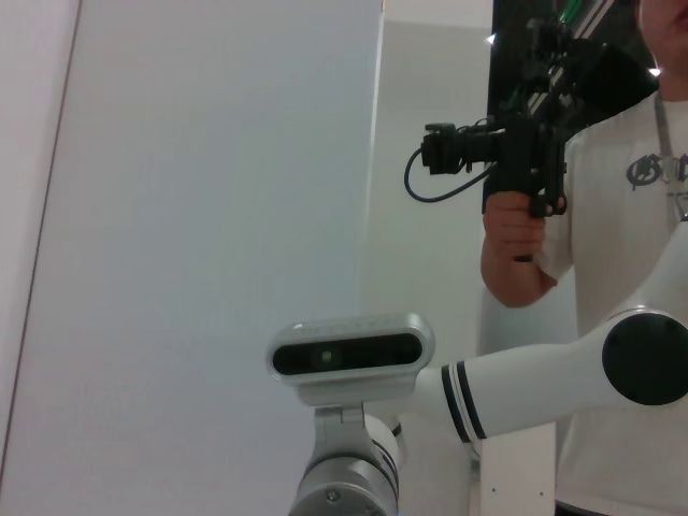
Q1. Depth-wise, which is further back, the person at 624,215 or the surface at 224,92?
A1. person at 624,215

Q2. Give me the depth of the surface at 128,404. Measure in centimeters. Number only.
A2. 76.7

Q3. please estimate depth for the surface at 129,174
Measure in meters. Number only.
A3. 0.799

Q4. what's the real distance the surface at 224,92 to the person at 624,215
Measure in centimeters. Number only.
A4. 60.1

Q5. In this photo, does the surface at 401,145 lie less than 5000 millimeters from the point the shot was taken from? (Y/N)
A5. Y

